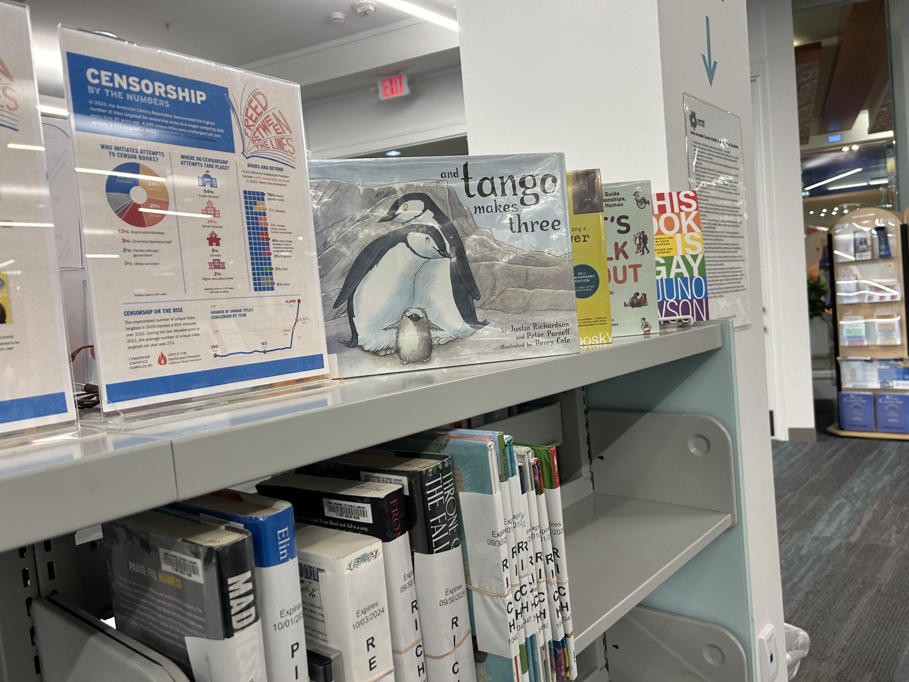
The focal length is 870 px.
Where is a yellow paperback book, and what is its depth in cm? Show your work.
Location: (589, 256)
Edge pixels: (583, 171), (596, 342)
Size in pixels = sqrt((596 - 583)^2 + (342 - 171)^2) = 171 px
True size: about 21.7 cm
Depth = focal length * true size / size in pixels = 870 * 21.7 / 171 = 110.4 cm
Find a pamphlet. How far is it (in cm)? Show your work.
Location: (191, 222)
Edge pixels: (147, 47), (229, 388)
Size in pixels = sqrt((229 - 147)^2 + (388 - 47)^2) = 351 px
True size: about 30.6 cm
Depth = focal length * true size / size in pixels = 870 * 30.6 / 351 = 75.8 cm
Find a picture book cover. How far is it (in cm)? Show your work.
Location: (444, 261)
Edge pixels: (318, 257), (571, 263)
Size in pixels = sqrt((571 - 318)^2 + (263 - 257)^2) = 253 px
True size: about 27.5 cm
Depth = focal length * true size / size in pixels = 870 * 27.5 / 253 = 94.6 cm
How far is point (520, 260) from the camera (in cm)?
97.7
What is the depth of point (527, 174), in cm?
98.5
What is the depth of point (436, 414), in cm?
76.6
